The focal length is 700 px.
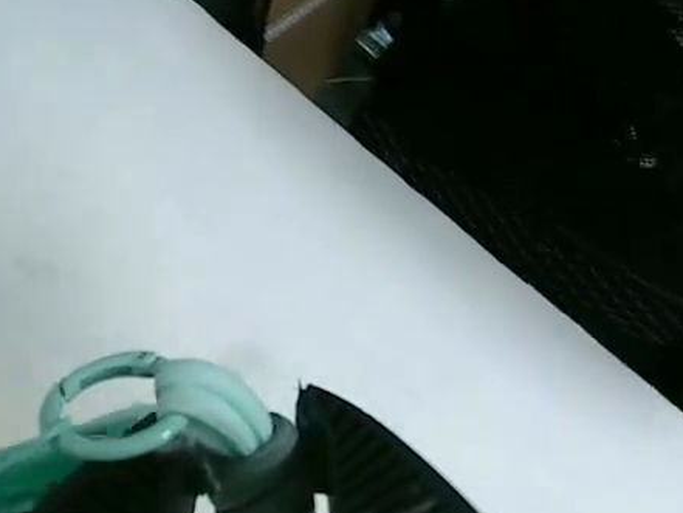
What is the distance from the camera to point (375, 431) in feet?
0.397

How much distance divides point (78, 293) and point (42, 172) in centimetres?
8.1

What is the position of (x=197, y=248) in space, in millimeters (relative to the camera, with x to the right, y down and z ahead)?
(-83, -5, 397)

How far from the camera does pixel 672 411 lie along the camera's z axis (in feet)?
1.490

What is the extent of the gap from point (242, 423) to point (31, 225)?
0.292 m

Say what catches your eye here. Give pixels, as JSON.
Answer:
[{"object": "small mint ring", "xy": [102, 389]}]

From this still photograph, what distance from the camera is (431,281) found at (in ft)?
1.465

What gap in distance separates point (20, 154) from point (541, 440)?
1.115 ft

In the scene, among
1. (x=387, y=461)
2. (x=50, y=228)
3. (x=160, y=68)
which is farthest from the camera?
(x=160, y=68)

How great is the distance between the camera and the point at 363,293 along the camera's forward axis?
0.422 m

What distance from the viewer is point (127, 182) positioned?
406mm

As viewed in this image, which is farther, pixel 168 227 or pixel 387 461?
pixel 168 227

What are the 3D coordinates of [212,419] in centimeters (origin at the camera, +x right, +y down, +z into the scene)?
(-2.3, 2.9, 12.1)

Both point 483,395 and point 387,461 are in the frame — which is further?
point 483,395

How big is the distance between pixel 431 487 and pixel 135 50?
430mm

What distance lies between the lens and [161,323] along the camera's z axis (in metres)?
0.364

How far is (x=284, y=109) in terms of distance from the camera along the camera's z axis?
0.487 metres

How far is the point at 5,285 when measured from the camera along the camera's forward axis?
1.131ft
